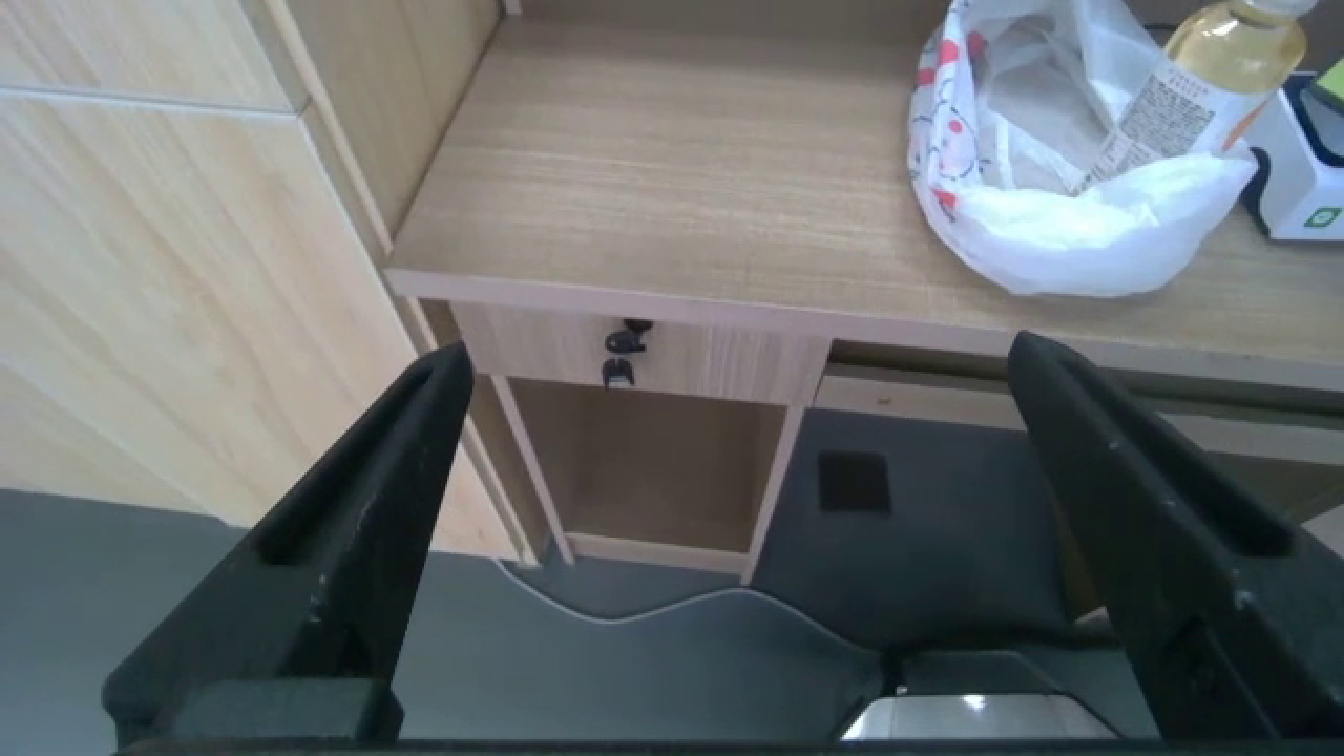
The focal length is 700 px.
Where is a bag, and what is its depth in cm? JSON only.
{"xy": [1034, 64], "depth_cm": 60.3}
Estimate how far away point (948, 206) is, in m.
0.461
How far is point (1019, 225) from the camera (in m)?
0.431
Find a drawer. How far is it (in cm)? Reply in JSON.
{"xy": [706, 360], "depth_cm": 54.1}
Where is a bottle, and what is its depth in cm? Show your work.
Position in the image: (1240, 43)
Edges: (1163, 63), (1245, 129)
Apparent span = √((1245 - 1163)² + (129 - 63)²) = 105 px
Physical span ≈ 6.3 cm
Depth = focal length · physical span / apparent span = 700 · 6.3 / 105 = 42.0 cm
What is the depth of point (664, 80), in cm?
59.3
